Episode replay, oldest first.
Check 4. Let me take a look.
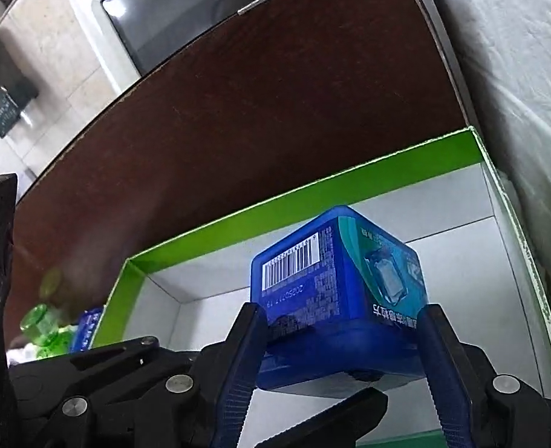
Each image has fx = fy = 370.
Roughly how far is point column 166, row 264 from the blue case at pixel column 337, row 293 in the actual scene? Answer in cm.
~21.2 cm
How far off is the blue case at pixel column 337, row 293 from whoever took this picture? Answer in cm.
~10.9 cm
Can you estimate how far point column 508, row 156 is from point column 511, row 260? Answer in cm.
~9.5 cm
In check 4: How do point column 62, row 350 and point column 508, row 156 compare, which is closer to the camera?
point column 508, row 156
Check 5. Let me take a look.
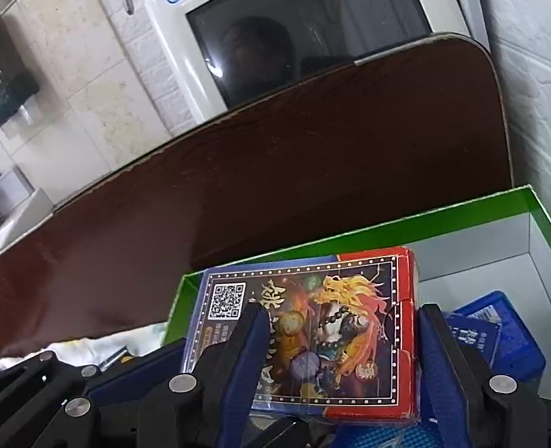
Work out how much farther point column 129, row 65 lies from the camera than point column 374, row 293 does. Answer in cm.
~60.2 cm
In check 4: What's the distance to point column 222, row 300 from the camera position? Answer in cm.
~30.2 cm
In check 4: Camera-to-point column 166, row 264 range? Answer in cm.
~29.2 cm
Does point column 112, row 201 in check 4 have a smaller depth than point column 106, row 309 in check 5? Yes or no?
yes
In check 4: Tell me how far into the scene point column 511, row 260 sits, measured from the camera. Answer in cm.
~17.3 cm
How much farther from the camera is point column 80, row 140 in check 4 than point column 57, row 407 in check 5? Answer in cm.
13.0 cm
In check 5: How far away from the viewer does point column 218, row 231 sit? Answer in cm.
~28.9 cm
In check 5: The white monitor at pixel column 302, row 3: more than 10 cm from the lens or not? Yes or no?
yes
